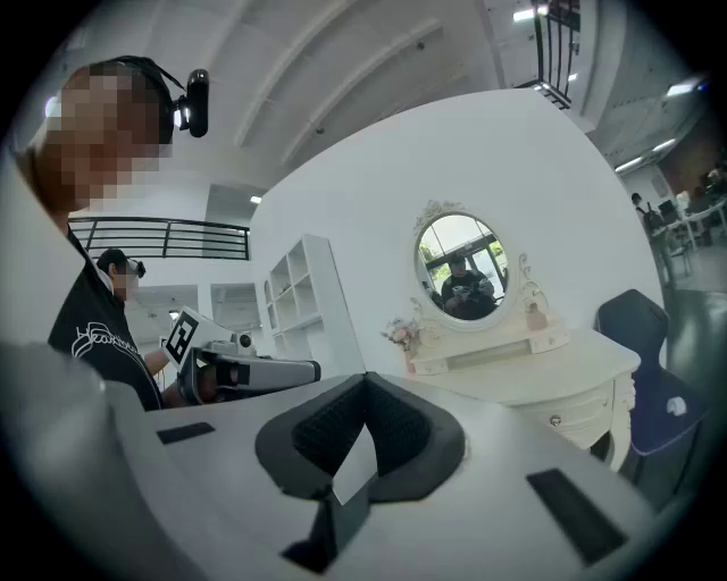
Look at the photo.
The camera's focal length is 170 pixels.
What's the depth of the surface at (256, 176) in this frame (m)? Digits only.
3.650
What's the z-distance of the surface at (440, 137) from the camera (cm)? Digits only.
77.4
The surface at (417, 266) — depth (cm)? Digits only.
90.7
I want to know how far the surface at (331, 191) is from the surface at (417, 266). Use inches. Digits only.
41.0
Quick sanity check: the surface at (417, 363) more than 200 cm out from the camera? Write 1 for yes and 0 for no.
0
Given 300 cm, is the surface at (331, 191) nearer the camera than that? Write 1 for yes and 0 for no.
1
